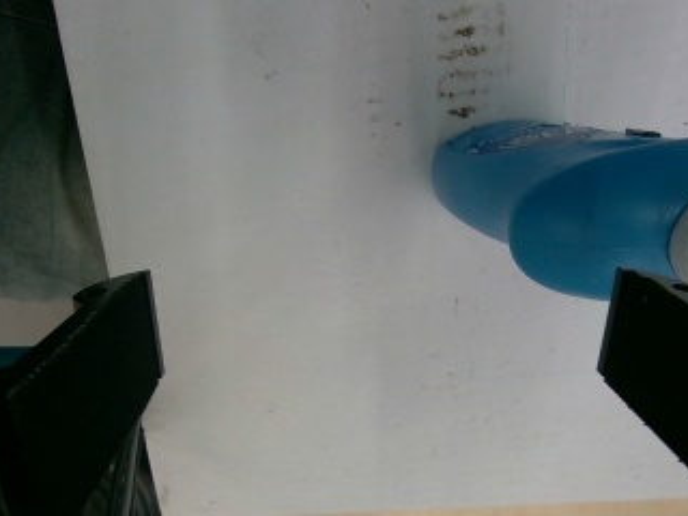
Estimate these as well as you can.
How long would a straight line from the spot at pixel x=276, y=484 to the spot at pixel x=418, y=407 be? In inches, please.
It's about 5.2 inches.
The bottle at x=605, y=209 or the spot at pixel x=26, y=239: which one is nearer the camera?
It's the bottle at x=605, y=209.
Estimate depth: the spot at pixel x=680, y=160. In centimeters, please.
It's about 13.5 centimeters away.
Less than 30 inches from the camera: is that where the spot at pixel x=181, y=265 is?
yes
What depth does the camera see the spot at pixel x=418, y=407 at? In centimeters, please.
35.4 centimeters, roughly.
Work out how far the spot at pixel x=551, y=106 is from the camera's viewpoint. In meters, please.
About 0.291 meters.
